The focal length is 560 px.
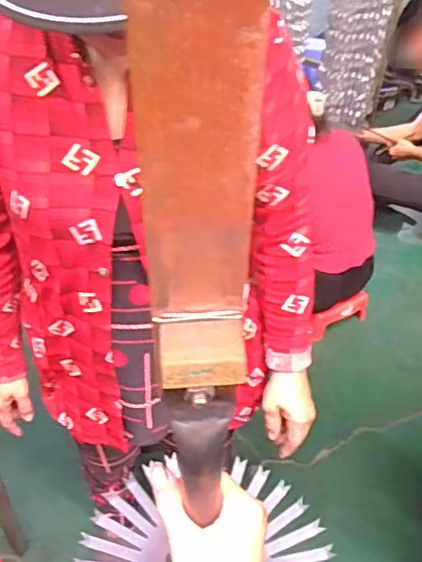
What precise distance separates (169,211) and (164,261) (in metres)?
0.024

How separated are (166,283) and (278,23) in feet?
1.683

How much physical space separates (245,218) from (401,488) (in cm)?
162.8

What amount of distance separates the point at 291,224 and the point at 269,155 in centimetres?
10.9

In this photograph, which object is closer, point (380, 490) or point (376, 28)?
point (380, 490)

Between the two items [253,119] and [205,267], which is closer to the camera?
[253,119]

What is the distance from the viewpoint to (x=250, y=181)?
0.641 feet

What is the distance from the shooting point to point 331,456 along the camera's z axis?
164.7 cm

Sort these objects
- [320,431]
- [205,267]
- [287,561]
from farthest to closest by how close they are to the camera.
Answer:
[320,431] → [287,561] → [205,267]

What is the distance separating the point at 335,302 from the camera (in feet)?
6.751

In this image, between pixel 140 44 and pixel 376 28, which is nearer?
pixel 140 44

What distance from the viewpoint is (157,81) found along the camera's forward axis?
168 millimetres

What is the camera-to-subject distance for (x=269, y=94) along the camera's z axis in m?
0.651

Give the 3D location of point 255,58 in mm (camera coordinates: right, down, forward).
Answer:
(12, -64, 168)

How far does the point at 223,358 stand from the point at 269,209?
20.59 inches

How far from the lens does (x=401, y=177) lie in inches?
103.68

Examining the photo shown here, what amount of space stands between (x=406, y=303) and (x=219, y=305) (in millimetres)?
2277

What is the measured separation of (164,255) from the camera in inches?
8.50

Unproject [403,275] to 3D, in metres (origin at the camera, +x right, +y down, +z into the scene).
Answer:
(0.824, -0.020, 2.521)

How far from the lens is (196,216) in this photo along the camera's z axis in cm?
20.4

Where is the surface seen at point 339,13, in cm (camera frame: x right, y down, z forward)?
(54.8, -115.3, 255.5)

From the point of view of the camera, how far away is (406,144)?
2.477m

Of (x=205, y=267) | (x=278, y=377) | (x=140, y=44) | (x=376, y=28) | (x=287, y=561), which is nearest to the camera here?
(x=140, y=44)
